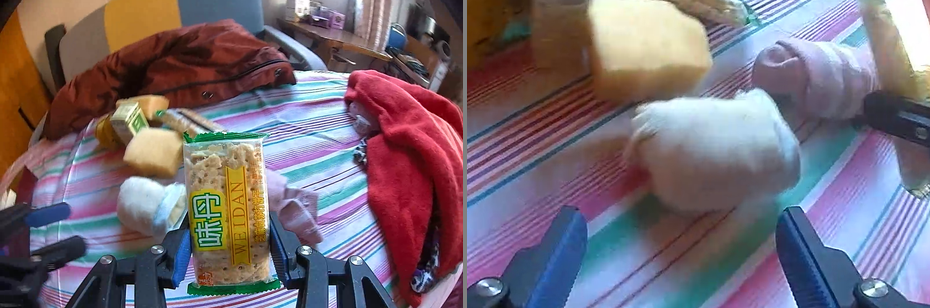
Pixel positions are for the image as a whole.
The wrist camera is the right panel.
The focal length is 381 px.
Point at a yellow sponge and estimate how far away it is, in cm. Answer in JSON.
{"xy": [647, 51], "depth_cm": 18.4}
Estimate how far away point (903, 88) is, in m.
0.151
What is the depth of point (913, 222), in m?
0.202
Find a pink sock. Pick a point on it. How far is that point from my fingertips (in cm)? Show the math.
Where the fingertips would meet: pixel (679, 210), depth ≈ 13.1 cm
Pink sock: pixel (813, 76), depth ≈ 20.6 cm
Forward = object depth − fingertip depth = 20.6 − 13.1 = 7.5 cm
Right of the fingertips ≈ 7.6 cm
Down from the fingertips ≈ -5.5 cm
Distance = √(forward² + right² + down²) = √(7.5² + 7.6² + (-5.5)²) = 12.0 cm
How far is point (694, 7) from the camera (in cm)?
22.5
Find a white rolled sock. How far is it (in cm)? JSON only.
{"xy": [714, 149], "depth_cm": 15.7}
